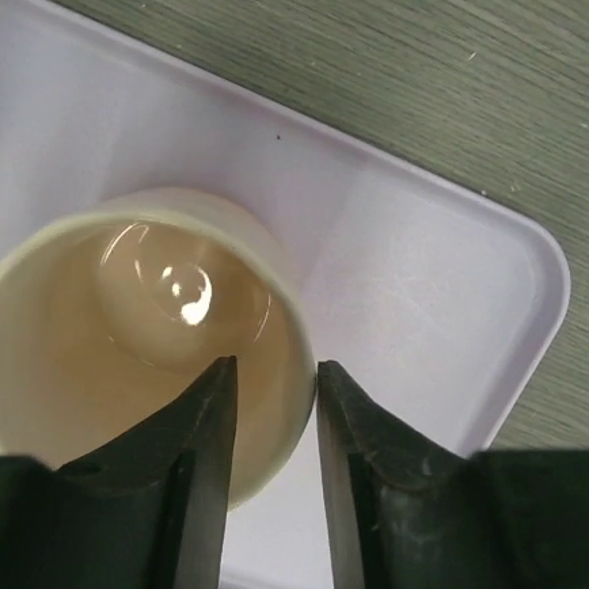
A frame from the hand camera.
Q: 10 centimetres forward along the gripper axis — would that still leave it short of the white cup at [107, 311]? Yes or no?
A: no
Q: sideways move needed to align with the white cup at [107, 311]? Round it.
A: Estimate: 0.07 metres left.
